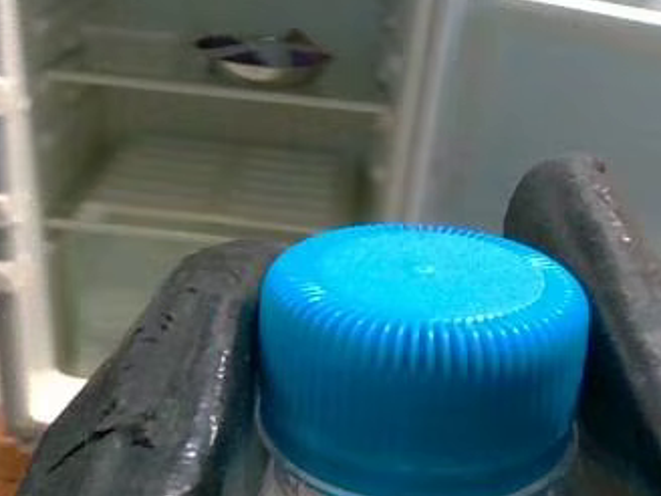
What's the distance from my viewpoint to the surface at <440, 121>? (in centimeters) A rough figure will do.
65

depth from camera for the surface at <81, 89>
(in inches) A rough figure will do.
39

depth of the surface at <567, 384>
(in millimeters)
70

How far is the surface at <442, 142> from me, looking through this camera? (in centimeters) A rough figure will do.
65

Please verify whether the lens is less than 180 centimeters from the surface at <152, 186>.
Yes.

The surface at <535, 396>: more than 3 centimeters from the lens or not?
Yes.

